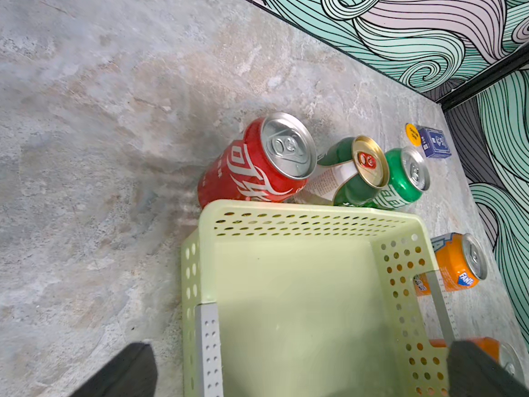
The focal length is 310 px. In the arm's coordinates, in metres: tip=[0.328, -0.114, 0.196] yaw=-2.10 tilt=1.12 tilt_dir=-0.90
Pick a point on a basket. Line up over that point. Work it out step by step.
Basket: pixel (298, 275)
Going straight down, the gripper lands at: (146, 368)
Offset right in the picture ≈ 0.136 m
Offset up in the picture ≈ 0.084 m
Picture right, in the arm's axes = (cos(yaw), sin(yaw)) = (cos(-2.10), sin(-2.10)) = (-0.505, -0.863)
Picture up, in the arm's axes = (-sin(yaw), cos(yaw)) = (0.863, -0.505)
Move = offset right · picture right + offset up · picture up = 0.136 · (-0.505, -0.863) + 0.084 · (0.863, -0.505) = (0.004, -0.160) m
Target = tip + move = (0.328, -0.114) + (0.004, -0.160) = (0.332, -0.274) m
Distance to move = √(0.004² + (-0.160)²) = 0.160 m
Already lined up (within 0.02 m)? 0.160 ≥ 0.02, so no
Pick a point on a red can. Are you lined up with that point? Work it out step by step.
Red can: pixel (265, 165)
Going straight down, the gripper lands at: (146, 368)
Offset right in the picture ≈ 0.027 m
Offset up in the picture ≈ 0.120 m
Picture right, in the arm's axes = (cos(yaw), sin(yaw)) = (cos(-2.10), sin(-2.10)) = (-0.505, -0.863)
Picture up, in the arm's axes = (-sin(yaw), cos(yaw)) = (0.863, -0.505)
Move = offset right · picture right + offset up · picture up = 0.027 · (-0.505, -0.863) + 0.120 · (0.863, -0.505) = (0.090, -0.084) m
Target = tip + move = (0.328, -0.114) + (0.090, -0.084) = (0.418, -0.198) m
Distance to move = √(0.090² + (-0.084)²) = 0.123 m
Lined up (within 0.02 m)? 0.123 ≥ 0.02, so no
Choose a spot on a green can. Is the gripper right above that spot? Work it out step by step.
Green can: pixel (407, 165)
Going straight down, the gripper lands at: (146, 368)
Offset right in the picture ≈ 0.210 m
Offset up in the picture ≈ 0.189 m
Picture right, in the arm's axes = (cos(yaw), sin(yaw)) = (cos(-2.10), sin(-2.10)) = (-0.505, -0.863)
Picture up, in the arm's axes = (-sin(yaw), cos(yaw)) = (0.863, -0.505)
Move = offset right · picture right + offset up · picture up = 0.210 · (-0.505, -0.863) + 0.189 · (0.863, -0.505) = (0.057, -0.277) m
Target = tip + move = (0.328, -0.114) + (0.057, -0.277) = (0.385, -0.391) m
Distance to move = √(0.057² + (-0.277)²) = 0.283 m
Lined up (within 0.02 m)? 0.283 ≥ 0.02, so no
